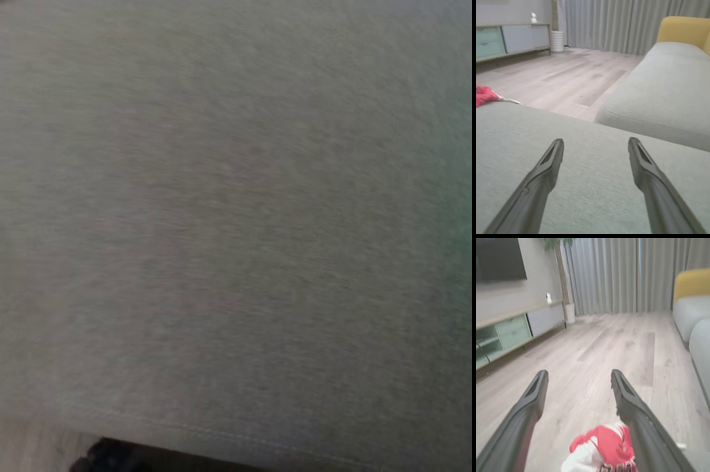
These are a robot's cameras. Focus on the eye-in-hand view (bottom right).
From this vantage point, how far off is pixel (493, 320)? 163 cm.
What's the distance to pixel (665, 263) from the camera position? 300 cm.
what is distance of the curtains located at (630, 274) to the camera 324 cm.
which of pixel (513, 381) and pixel (666, 344) does the camera see from farther away Pixel (666, 344).
Depth-wise, which is further back, pixel (506, 273) or pixel (597, 356)? Pixel (506, 273).
Give me the depth of pixel (508, 351). 173 cm.
what is distance between pixel (597, 356) and the curtains located at (630, 274) 234 cm.
How far apart, point to point, are pixel (513, 381) and pixel (493, 320)? 76 cm.
